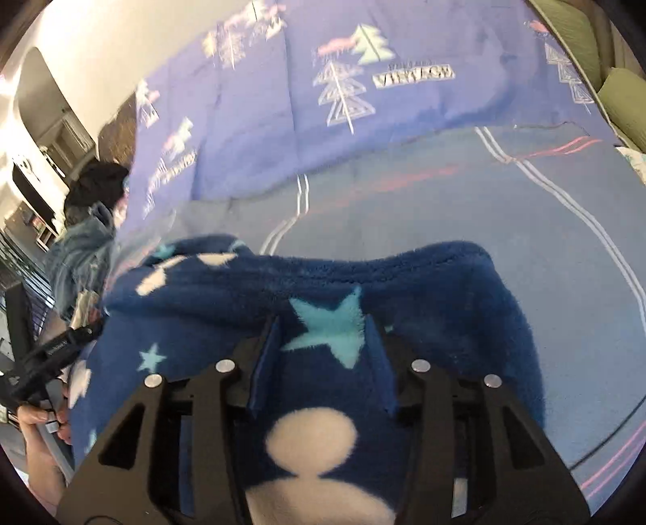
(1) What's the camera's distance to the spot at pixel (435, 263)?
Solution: 0.108 m
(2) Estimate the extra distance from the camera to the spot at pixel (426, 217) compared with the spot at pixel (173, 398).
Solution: 0.159 m
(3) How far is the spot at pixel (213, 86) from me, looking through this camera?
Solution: 0.567 m
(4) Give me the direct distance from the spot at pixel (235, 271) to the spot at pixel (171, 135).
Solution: 0.784 m
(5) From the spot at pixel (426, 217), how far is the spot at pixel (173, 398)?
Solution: 0.231 m
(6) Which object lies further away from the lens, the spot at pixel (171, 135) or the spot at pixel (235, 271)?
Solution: the spot at pixel (171, 135)
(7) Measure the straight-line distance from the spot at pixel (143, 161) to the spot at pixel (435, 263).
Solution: 0.979 m
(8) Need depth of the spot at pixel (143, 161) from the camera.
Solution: 0.686 m
